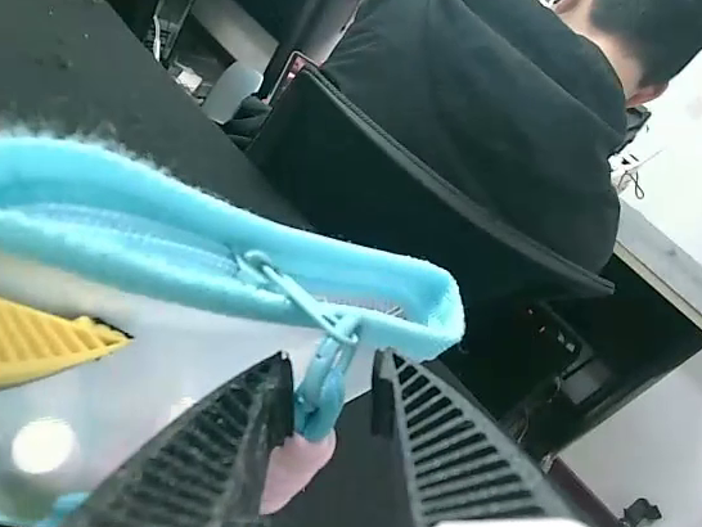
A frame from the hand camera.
What's the depth to the spot at (160, 499)?
[1] 27mm
[2] 15mm
[3] 84mm
[4] 48mm
Answer: 3
Quick one: the spot at (646, 486) or the spot at (365, 136), which is farther out from the camera?
[1] the spot at (646, 486)
[2] the spot at (365, 136)
Answer: 1
Nearer to camera: the spot at (9, 52), or the spot at (689, 133)?
[1] the spot at (9, 52)
[2] the spot at (689, 133)
Answer: 1
How far from the camera would you say the spot at (535, 175) is?
[1] 644mm
[2] 2204mm
[3] 4077mm
[4] 1192mm
Answer: 1
How far is the spot at (462, 214) from me, looking through this camera?
[1] 2490mm
[2] 1547mm
[3] 597mm
[4] 961mm
Answer: 3
How far is it from the spot at (365, 136) over to the spot at (462, 214)?
[1] 126mm
[2] 256mm
[3] 521mm
Answer: 1
The spot at (535, 175) is how far from the spot at (646, 486)?
[1] 2486mm
[2] 526mm
[3] 1143mm
[4] 242mm
Answer: 3
What's the spatial distance between the spot at (689, 133) and the spot at (9, 52)?
[1] 1627mm
[2] 3201mm
Answer: 1
